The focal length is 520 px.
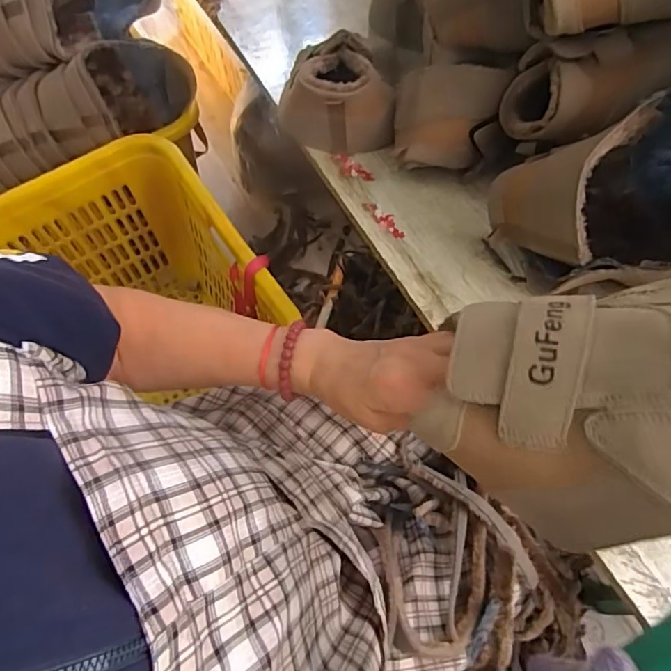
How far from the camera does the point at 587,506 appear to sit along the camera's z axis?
10.17 inches

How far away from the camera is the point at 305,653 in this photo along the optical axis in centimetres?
30.8

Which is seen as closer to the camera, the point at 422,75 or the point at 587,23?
the point at 587,23

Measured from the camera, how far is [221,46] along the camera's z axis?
4.734ft

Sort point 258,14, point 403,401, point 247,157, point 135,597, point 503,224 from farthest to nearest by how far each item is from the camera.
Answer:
point 247,157
point 258,14
point 503,224
point 403,401
point 135,597

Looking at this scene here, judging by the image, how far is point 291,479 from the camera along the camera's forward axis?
1.508ft

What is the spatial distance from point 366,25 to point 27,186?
0.60 meters

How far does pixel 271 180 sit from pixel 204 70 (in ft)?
2.41

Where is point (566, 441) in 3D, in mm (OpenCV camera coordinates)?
(120, 55, 271)

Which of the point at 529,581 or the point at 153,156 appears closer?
the point at 529,581

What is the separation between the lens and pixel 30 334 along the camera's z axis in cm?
24.9

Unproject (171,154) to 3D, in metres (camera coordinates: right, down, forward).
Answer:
(-0.277, -0.306, 0.881)

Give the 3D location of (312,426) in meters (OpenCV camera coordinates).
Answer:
(-0.023, 0.093, 0.535)

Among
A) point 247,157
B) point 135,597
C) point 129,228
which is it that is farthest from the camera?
point 247,157

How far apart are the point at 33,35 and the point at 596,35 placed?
0.83 m

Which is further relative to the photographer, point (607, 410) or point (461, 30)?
point (461, 30)

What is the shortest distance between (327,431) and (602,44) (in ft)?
1.53

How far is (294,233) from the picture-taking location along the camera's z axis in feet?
4.28

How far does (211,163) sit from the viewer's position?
1.40 m

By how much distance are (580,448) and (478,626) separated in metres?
0.27

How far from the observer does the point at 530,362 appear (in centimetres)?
27.9

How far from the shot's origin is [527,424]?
278mm

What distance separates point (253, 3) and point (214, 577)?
0.88 m
